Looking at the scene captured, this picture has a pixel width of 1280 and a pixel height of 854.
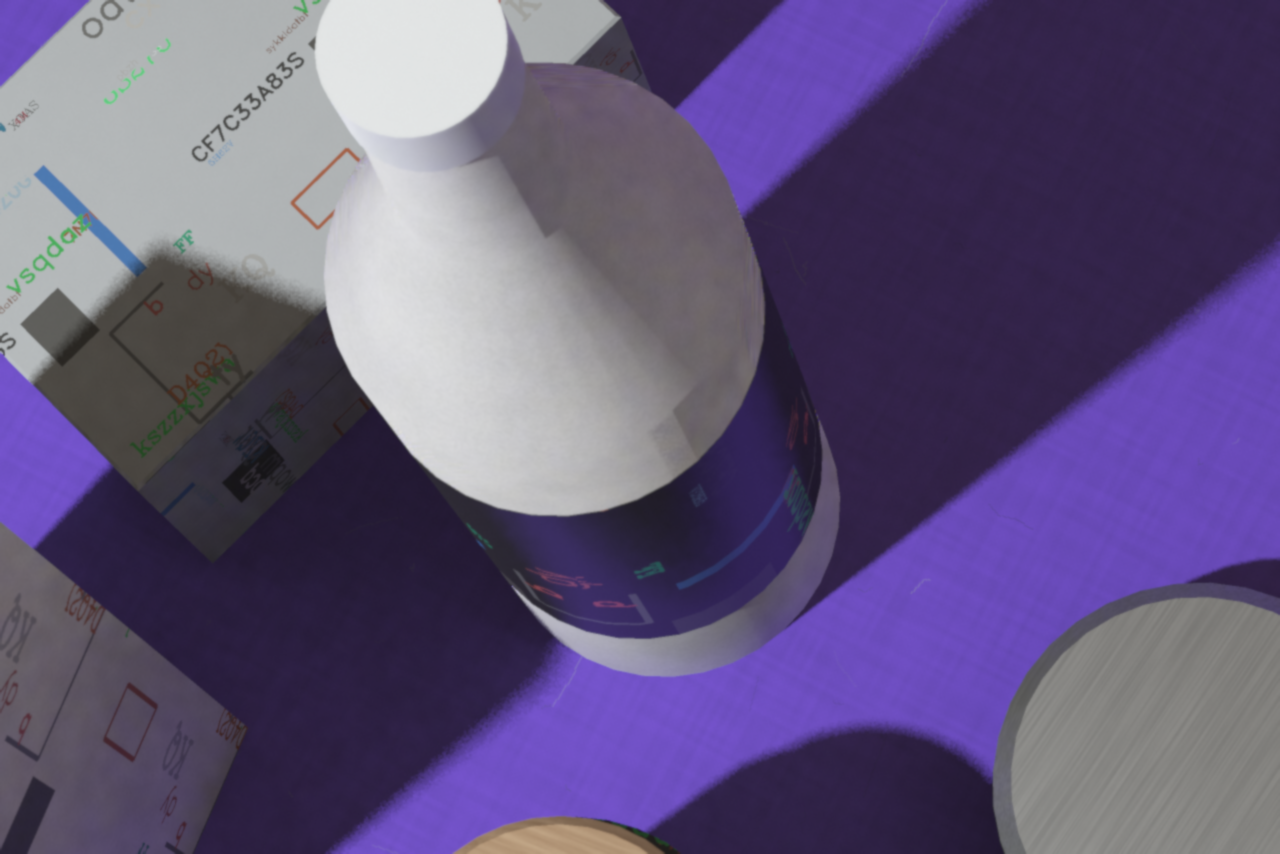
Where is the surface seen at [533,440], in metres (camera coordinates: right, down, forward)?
(-0.019, 0.002, 0.756)

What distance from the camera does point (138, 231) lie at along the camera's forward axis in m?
0.910

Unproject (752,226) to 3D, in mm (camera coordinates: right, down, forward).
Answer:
(25, -45, 963)

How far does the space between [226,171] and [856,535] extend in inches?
6.25

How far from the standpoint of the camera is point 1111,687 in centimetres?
89.0

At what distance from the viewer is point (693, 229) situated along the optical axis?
752 millimetres

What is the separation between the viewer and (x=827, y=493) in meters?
0.919

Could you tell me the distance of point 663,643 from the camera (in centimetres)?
90.7

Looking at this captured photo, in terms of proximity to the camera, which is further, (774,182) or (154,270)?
(774,182)

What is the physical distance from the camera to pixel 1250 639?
2.916 feet

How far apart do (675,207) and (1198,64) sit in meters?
0.245

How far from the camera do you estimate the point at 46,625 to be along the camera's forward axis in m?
0.804

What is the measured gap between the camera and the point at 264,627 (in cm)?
95.5

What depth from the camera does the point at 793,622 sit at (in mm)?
939

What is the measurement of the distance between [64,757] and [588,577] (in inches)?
4.26

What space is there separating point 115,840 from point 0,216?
5.34 inches

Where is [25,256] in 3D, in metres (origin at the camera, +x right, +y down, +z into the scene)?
(-0.130, -0.036, 0.912)

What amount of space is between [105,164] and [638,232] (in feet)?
0.696

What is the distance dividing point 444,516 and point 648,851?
15.0cm

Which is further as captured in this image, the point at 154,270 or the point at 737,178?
the point at 737,178
